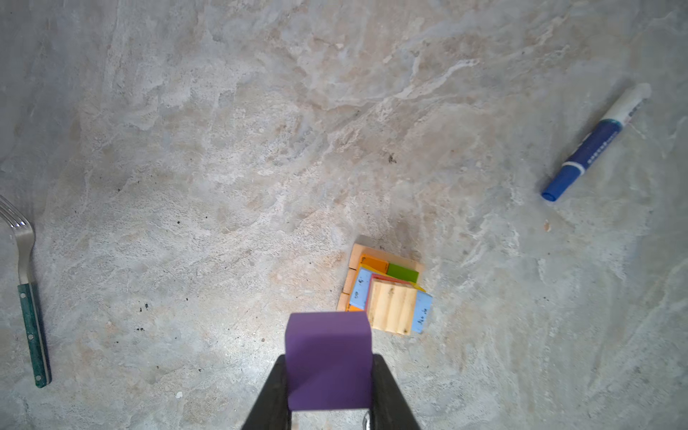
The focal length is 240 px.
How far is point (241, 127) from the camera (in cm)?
27.5
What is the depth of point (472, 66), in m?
0.259
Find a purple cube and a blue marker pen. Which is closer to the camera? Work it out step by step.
Purple cube: pixel (328, 342), depth ≈ 8.3 cm
Blue marker pen: pixel (615, 120), depth ≈ 23.4 cm
Depths: 8.3 < 23.4
Closer: purple cube
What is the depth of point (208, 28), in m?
0.276
